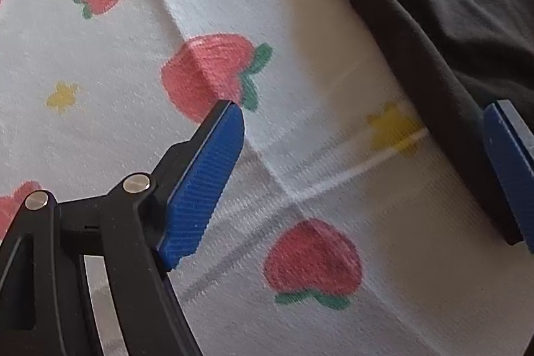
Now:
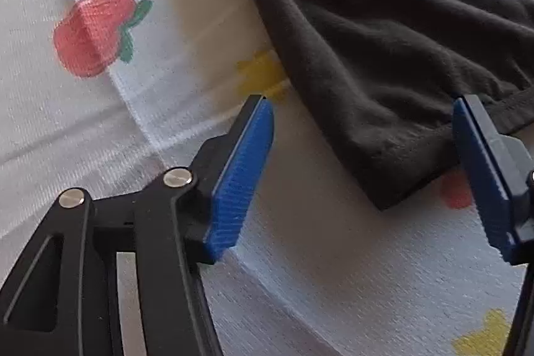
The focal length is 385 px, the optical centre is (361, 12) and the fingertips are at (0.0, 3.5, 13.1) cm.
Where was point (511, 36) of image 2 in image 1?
out of view
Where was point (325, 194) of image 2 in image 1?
[456, 237]
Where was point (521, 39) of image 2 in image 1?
out of view
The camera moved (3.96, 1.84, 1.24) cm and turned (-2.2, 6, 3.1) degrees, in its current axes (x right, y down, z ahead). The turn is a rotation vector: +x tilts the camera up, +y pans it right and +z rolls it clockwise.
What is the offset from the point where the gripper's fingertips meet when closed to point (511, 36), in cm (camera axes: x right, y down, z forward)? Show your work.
Match in image 1: out of view, so can't triangulate
Estimated depth ≈ 15.9 cm
Right of the camera ≈ 6.6 cm
Down from the camera ≈ 1.1 cm
Offset = (right, down, depth) − fingertips = (6.6, 1.1, 15.9) − (0.0, 3.5, 13.1) = (6.6, -2.4, 2.8) cm
Would the fingertips close on that exact spot? no
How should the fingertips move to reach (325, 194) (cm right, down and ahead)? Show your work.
Match in image 1: (456, 237)
Lens distortion: too large to triangulate
Estimated depth ≈ 12.2 cm
Right of the camera ≈ -1.2 cm
Down from the camera ≈ 6.3 cm
Offset = (right, down, depth) − fingertips = (-1.2, 6.3, 12.2) − (0.0, 3.5, 13.1) = (-1.2, 2.8, -0.9) cm
Would the fingertips close on that exact spot? no
